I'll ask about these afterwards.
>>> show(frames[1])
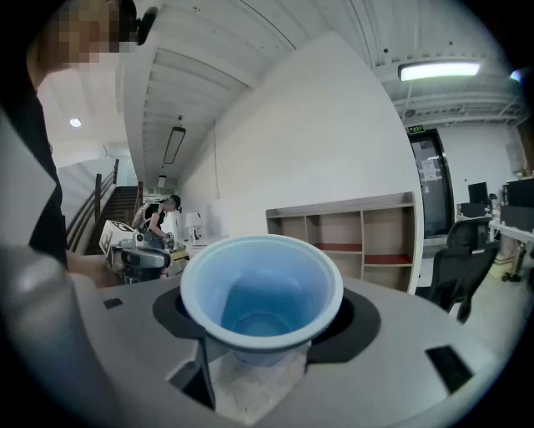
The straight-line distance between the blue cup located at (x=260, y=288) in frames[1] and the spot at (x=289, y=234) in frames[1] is 89 centimetres.
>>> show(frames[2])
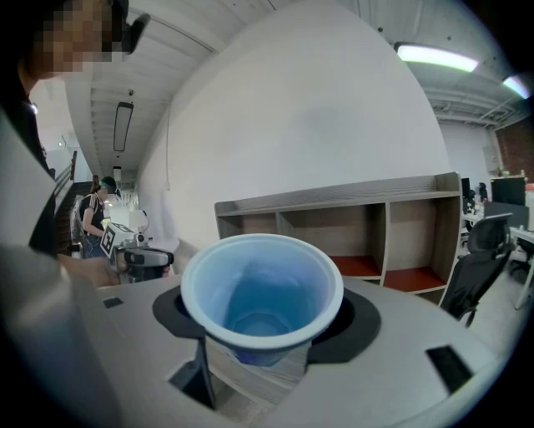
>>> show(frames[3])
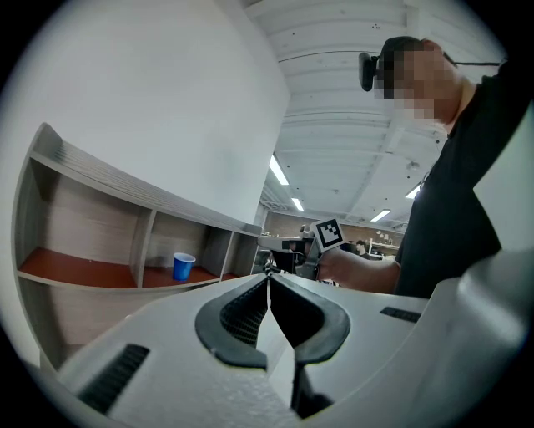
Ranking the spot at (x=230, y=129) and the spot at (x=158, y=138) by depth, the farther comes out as the spot at (x=230, y=129).
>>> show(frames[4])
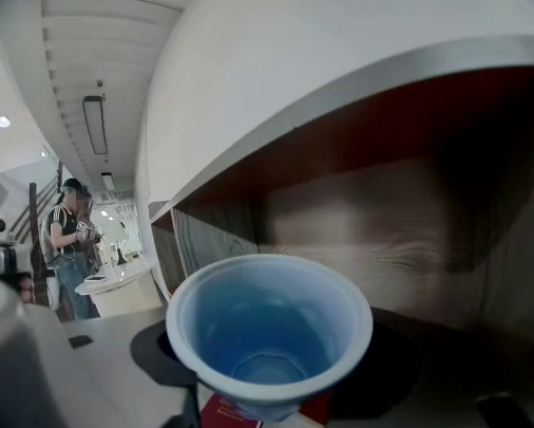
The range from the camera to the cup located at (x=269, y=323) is 10 centimetres.
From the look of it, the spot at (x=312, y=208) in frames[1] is 82 centimetres from the camera.
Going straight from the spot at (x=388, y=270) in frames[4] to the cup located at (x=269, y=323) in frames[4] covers 14 centimetres.
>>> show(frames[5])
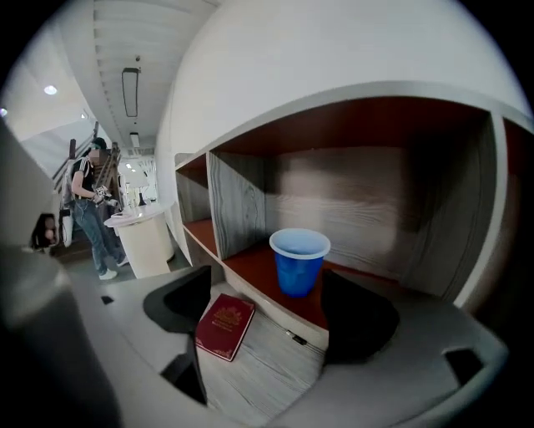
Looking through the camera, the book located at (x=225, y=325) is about 32 centimetres away.
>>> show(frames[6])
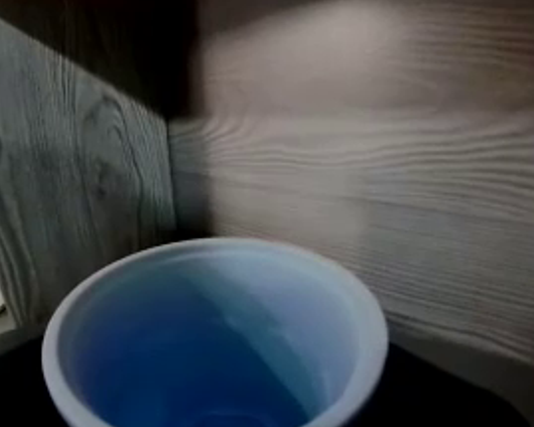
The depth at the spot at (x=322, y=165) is 14 centimetres.
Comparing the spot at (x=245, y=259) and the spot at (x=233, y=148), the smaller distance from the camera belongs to the spot at (x=245, y=259).
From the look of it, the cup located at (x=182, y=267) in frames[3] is 33 centimetres from the camera.
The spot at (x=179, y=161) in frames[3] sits 38 centimetres from the camera.
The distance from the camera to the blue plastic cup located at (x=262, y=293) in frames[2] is 10 centimetres.
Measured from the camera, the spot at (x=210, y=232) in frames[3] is 55 centimetres away.
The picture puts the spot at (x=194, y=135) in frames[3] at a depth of 40 centimetres.
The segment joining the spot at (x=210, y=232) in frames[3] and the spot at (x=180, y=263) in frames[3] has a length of 23 centimetres.
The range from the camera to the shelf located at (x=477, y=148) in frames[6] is 10 centimetres.
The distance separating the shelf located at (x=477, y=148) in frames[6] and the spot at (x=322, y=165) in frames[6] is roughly 7 centimetres.
